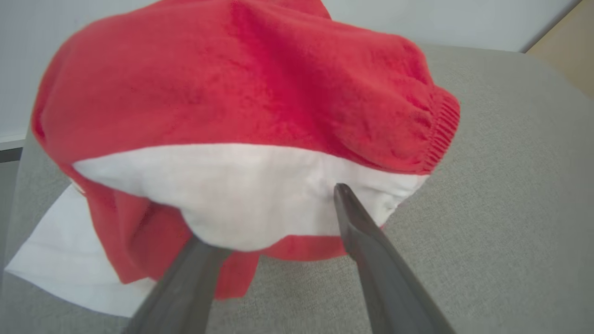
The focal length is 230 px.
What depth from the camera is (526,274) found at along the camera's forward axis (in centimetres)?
14.5

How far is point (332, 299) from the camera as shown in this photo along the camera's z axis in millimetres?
117

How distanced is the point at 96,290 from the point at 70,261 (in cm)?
2.0

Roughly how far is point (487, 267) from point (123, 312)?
20.7 cm

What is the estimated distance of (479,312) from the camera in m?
0.12

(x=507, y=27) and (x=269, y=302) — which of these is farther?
(x=507, y=27)

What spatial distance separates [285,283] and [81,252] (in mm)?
103

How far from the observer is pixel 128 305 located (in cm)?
10.5

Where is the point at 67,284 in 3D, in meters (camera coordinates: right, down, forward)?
(-0.115, 0.051, 0.107)

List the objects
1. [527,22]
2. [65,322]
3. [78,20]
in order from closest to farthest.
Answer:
[65,322] → [78,20] → [527,22]

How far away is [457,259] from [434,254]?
15 mm

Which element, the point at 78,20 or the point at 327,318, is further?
the point at 78,20

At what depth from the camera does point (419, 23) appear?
0.45 m

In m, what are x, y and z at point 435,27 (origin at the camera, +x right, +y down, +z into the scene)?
(0.287, -0.328, 0.460)

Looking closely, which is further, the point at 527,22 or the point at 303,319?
the point at 527,22

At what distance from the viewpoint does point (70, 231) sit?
111mm

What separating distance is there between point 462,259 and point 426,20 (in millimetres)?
509

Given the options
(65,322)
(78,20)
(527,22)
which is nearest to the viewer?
(65,322)

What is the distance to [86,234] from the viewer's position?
0.11 meters

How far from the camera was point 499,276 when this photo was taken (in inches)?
5.46

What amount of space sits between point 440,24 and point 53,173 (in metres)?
0.64

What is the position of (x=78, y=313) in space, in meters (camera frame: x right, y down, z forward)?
(-0.108, 0.064, 0.104)

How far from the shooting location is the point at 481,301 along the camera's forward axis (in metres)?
0.13
